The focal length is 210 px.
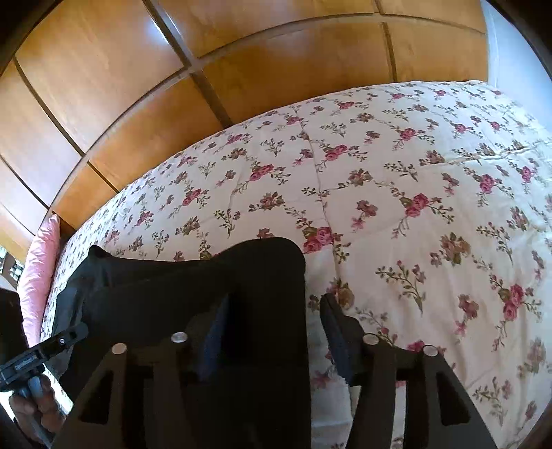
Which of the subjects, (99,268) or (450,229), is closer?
(450,229)

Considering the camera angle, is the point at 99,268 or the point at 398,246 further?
the point at 99,268

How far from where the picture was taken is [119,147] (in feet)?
1.254

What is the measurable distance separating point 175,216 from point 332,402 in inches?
10.25

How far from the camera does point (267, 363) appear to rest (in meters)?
0.104

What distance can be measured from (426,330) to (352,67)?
0.443 m

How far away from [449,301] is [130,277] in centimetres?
27.9

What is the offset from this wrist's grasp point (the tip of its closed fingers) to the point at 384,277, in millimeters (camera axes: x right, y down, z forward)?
(76, -11, 2)

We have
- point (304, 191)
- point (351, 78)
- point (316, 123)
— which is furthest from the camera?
point (351, 78)

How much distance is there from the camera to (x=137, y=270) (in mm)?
185

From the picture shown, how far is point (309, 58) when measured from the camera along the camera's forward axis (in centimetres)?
28.5

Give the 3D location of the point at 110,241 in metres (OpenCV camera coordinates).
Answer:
(-0.300, 0.002, 0.309)

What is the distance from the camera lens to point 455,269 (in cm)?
11.0

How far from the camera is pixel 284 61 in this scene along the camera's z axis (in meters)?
0.289

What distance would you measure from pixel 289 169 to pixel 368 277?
0.147 m

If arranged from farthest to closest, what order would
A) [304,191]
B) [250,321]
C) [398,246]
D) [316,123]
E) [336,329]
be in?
[316,123]
[304,191]
[398,246]
[250,321]
[336,329]

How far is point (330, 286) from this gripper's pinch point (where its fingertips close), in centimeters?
4.1

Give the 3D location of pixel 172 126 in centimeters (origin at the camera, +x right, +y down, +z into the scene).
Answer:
(-21.7, -24.4, 37.6)

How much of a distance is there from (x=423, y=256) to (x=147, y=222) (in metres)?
0.332

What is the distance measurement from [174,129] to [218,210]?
299 mm

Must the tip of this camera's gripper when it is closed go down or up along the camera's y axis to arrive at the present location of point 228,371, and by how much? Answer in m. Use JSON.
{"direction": "down", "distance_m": 0.039}

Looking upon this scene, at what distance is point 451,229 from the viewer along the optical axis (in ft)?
0.411

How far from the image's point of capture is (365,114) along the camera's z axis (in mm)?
243

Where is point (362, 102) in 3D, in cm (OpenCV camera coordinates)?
(14.1, -21.5, 26.2)

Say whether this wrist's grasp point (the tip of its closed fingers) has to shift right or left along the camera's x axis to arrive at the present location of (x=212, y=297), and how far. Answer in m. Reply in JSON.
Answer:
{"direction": "left", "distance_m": 0.040}

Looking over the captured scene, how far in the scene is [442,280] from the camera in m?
0.111
